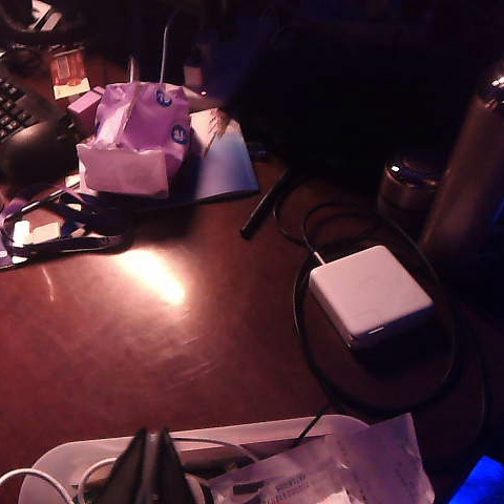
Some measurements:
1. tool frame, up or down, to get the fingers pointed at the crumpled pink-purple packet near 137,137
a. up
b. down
b.
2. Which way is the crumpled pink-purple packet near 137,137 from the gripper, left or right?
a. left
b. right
a.
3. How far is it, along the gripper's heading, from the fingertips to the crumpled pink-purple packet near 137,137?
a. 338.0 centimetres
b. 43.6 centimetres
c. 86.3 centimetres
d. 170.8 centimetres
b.
